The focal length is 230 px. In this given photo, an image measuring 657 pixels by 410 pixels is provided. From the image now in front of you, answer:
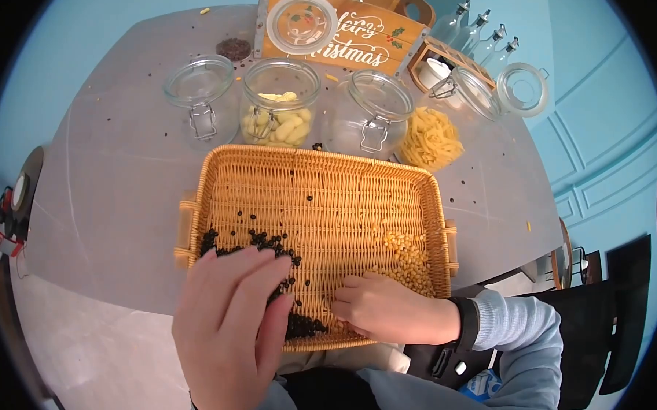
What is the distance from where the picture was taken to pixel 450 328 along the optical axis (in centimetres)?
17.6

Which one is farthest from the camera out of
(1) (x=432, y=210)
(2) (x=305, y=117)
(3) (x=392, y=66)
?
(3) (x=392, y=66)

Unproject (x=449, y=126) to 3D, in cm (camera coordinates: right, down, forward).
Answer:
(21.1, -13.9, 33.7)

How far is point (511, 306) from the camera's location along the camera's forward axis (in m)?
0.181

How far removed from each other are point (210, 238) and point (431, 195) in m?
0.339

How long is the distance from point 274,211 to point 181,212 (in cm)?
12.6

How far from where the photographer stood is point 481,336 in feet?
0.560

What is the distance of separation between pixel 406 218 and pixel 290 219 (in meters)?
0.185

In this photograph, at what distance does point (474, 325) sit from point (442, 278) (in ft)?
0.433

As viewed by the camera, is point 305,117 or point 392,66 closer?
point 305,117

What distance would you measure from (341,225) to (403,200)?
12.1 centimetres

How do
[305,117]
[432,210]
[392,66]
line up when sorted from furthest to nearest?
[392,66] → [432,210] → [305,117]

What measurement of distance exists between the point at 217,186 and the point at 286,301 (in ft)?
0.747

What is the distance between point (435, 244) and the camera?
326mm

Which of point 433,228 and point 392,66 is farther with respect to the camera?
point 392,66

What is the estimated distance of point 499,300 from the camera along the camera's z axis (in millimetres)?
187

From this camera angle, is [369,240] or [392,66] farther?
[392,66]

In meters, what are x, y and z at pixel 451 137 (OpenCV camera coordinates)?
(0.209, -0.115, 0.329)

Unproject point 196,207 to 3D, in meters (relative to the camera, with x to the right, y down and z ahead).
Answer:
(-0.150, 0.002, 0.225)

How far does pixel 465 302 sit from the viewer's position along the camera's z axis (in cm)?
18.9

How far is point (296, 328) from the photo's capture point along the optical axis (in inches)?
9.63

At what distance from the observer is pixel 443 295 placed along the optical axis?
290mm

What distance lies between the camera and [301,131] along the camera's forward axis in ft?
0.978
